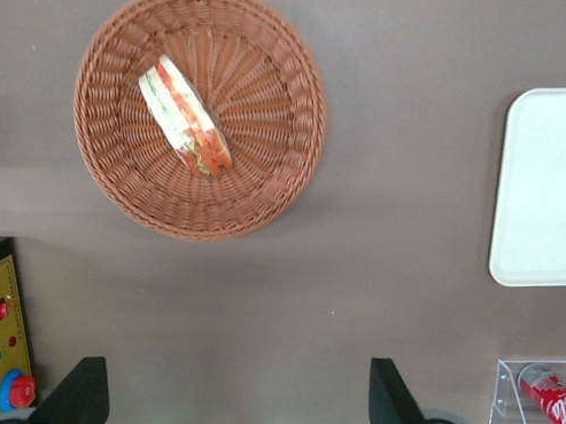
From where this photo was taken, how far away is the basket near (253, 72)?
54.4 cm
Find the gripper-frame vertical offset from the pointing axis to the basket.
17.0 cm up
